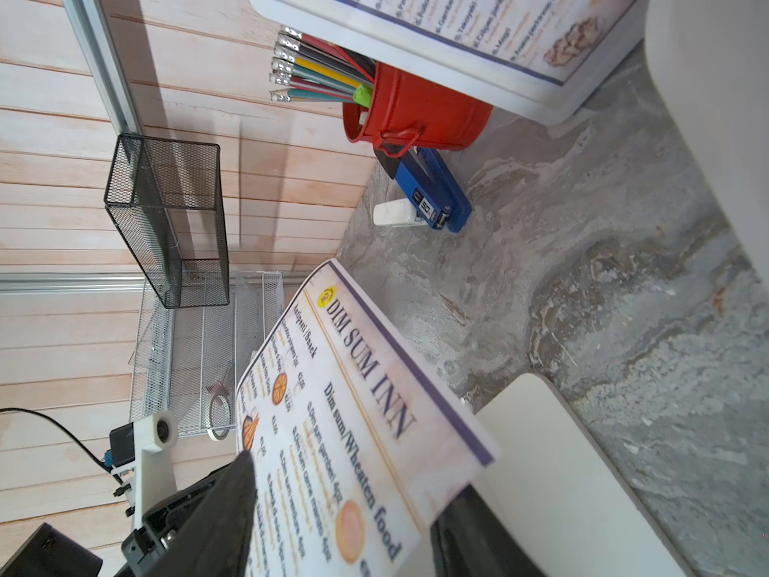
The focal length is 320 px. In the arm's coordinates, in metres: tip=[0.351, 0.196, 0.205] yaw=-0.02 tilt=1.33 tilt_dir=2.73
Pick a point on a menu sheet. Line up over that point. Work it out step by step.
Menu sheet: at (539, 37)
Going straight down, the gripper lands at: (759, 400)
Offset right in the image ~ -0.077 m
Offset up in the image ~ 0.180 m
Image right, in the arm's axes = (cos(yaw), sin(yaw)) = (cos(-0.02), sin(-0.02)) = (1.000, -0.020)
Image up, in the arm's axes = (-sin(yaw), cos(yaw)) = (0.020, 1.000)
Move = offset right * image right + offset up * image up = -0.077 * (1.000, -0.020) + 0.180 * (0.020, 1.000) = (-0.073, 0.182) m
Target = tip + move = (0.351, 0.196) + (-0.073, 0.182) = (0.278, 0.378) m
Distance to move = sqrt((-0.073)**2 + 0.182**2) = 0.196 m
Lined up before moving (within 0.02 m)? 0.196 >= 0.02, so no
